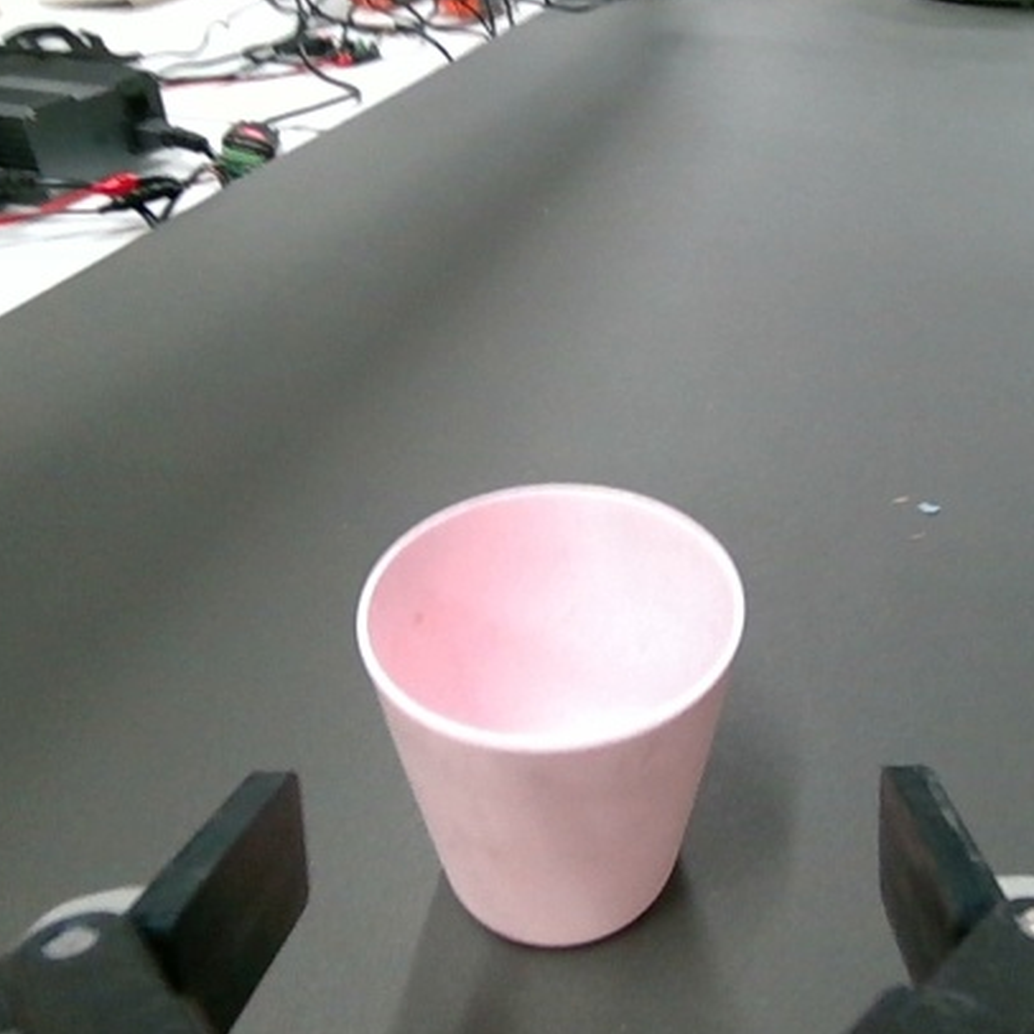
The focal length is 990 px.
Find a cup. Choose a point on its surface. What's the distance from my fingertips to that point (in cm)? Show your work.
Where the fingertips would meet: pixel (598, 837), depth ≈ 16.4 cm
Cup: pixel (553, 625), depth ≈ 24.0 cm
Ahead = object depth − fingertip depth = 24.0 − 16.4 = 7.6 cm
Right of the fingertips ≈ -1.6 cm
Down from the fingertips ≈ -2.3 cm
Distance = √(ahead² + right² + down²) = √(7.6² + (-1.6)² + (-2.3)²) = 8.1 cm
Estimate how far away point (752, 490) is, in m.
0.372
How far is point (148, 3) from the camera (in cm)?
115.8
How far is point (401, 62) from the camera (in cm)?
95.8
